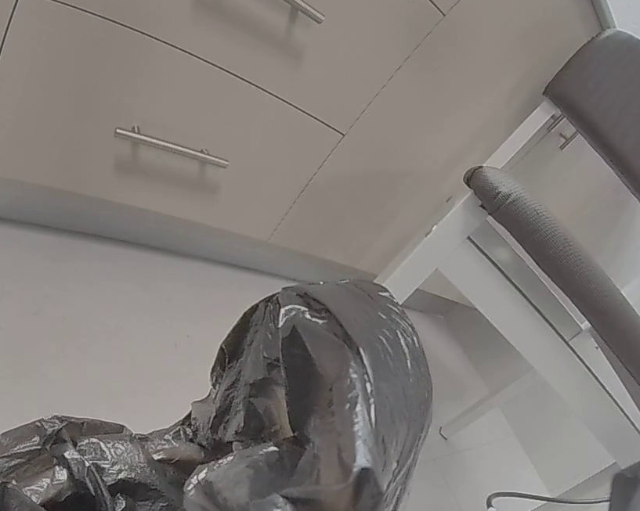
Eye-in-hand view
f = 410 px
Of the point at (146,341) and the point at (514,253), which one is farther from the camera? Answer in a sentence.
The point at (146,341) is farther.
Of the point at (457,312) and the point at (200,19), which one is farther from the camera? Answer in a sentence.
The point at (457,312) is farther.
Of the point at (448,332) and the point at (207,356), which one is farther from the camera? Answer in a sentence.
The point at (448,332) is farther.
